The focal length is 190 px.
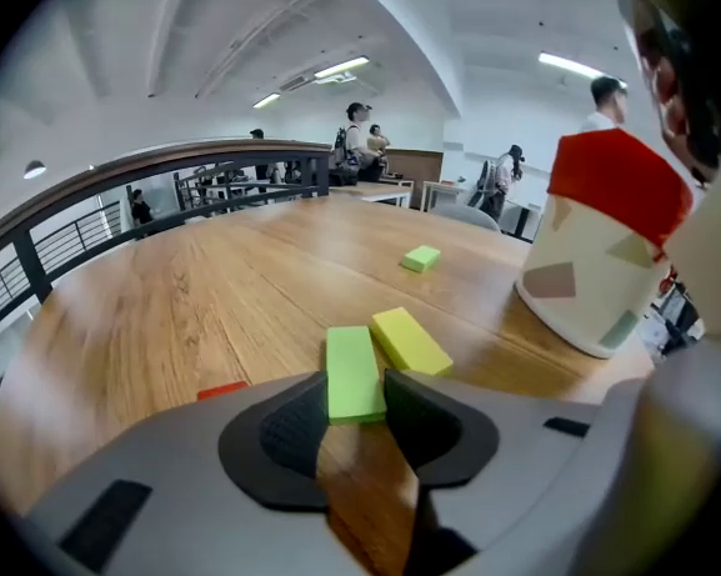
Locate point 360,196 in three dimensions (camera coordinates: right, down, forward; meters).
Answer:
(0.002, -0.533, 1.028)

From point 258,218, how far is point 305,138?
563.7 centimetres

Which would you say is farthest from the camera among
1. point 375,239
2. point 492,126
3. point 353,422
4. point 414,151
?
point 414,151

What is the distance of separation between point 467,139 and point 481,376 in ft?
14.192

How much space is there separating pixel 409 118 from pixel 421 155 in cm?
86.7

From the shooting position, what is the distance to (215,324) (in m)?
0.137

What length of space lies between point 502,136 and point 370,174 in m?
2.974

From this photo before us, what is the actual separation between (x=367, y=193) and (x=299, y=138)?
5.212 m

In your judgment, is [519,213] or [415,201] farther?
[415,201]

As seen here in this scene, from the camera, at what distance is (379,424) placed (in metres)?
0.094

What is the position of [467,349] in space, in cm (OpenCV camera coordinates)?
(8.5, 4.9, 13.6)

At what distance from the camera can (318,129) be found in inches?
155.89

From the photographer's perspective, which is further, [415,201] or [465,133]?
[415,201]

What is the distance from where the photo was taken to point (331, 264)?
0.238 meters

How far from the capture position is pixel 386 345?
5.13 inches

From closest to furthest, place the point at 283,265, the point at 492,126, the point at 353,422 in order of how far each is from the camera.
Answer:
the point at 353,422
the point at 283,265
the point at 492,126

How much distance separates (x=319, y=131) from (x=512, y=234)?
17.008 feet

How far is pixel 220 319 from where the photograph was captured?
5.61 inches

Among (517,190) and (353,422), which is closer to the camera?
(353,422)

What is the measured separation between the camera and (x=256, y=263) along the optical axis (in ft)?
0.757

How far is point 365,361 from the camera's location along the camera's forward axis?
0.110 m

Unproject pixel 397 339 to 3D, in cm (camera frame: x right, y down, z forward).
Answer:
(2.6, 3.5, 12.7)

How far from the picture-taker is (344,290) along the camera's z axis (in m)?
0.193
